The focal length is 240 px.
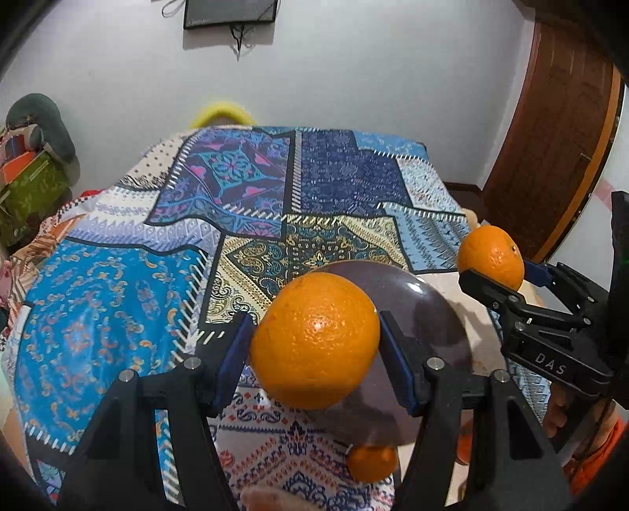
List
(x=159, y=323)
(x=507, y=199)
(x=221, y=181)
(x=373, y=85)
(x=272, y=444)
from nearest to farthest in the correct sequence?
(x=272, y=444) → (x=159, y=323) → (x=221, y=181) → (x=373, y=85) → (x=507, y=199)

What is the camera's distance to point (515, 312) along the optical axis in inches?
4.04

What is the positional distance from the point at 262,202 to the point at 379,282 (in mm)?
197

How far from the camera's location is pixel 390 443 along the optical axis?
0.126 m

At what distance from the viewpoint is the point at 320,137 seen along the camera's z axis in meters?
0.475

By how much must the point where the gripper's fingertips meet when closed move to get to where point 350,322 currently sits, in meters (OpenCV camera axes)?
(0.014, -0.008, -0.041)

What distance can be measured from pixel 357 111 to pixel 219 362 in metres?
1.361

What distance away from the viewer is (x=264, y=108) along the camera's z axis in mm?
1010

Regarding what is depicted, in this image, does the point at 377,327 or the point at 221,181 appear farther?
the point at 221,181

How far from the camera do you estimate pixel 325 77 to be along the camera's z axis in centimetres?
95.9

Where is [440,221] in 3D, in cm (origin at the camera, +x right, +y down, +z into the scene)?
(22.0, -5.7, 38.2)

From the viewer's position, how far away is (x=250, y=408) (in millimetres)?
151

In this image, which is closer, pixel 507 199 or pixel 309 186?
pixel 309 186

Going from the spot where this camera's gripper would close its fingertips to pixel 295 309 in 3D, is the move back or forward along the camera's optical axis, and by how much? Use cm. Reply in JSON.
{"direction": "back", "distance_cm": 3.8}

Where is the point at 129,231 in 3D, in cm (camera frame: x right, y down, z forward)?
(-23.4, -2.8, 23.8)

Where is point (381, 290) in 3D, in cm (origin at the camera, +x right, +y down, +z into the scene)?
(7.0, 3.9, 24.9)

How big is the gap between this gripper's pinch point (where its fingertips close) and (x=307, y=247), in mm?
172

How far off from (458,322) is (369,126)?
1291mm

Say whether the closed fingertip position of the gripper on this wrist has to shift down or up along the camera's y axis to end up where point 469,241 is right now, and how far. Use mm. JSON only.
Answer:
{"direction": "up", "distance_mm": 44}

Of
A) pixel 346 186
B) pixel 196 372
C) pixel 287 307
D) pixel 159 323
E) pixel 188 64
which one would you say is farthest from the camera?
pixel 188 64

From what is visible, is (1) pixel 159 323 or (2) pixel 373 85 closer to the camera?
(1) pixel 159 323

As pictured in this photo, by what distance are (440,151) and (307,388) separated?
6.016ft

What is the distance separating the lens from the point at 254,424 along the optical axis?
0.472 feet

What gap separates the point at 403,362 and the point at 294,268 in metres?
0.207

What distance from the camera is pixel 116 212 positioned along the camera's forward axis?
0.839 feet

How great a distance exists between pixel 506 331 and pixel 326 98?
4.140ft

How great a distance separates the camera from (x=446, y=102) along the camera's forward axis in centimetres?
117.0
